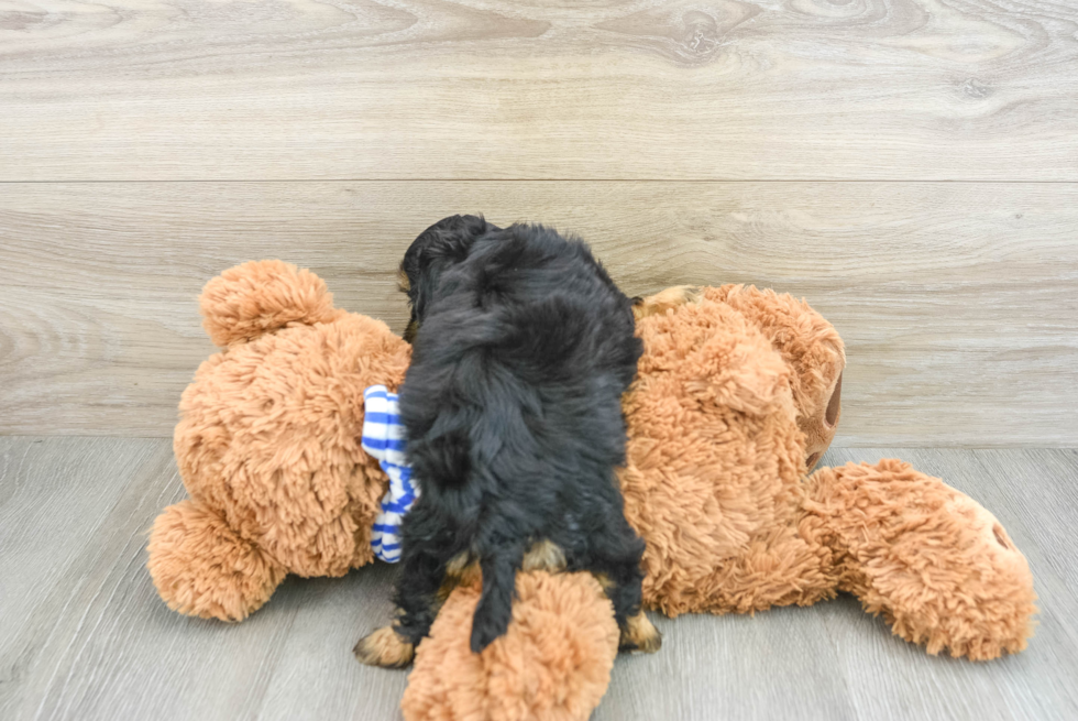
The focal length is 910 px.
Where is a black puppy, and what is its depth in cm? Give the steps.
Position in the image: (510, 427)
Edge pixels: (504, 632), (517, 226)
Span in pixels = √((517 - 504)² + (632 - 226)²) = 406 px
Actual span ≈ 22.1 cm
Depth = focal length · actual span / span in pixels = 910 · 22.1 / 406 = 49.5 cm
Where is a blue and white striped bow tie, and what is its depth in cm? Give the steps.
Position in the image: (393, 467)
Edge pixels: (382, 385), (395, 561)
Span in pixels = √((395 - 382)² + (561 - 385)²) = 176 px
Actual span ≈ 10.0 cm
Depth = focal length · actual span / span in pixels = 910 · 10.0 / 176 = 51.7 cm
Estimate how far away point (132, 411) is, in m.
0.751
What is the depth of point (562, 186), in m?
0.647
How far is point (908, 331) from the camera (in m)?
0.690
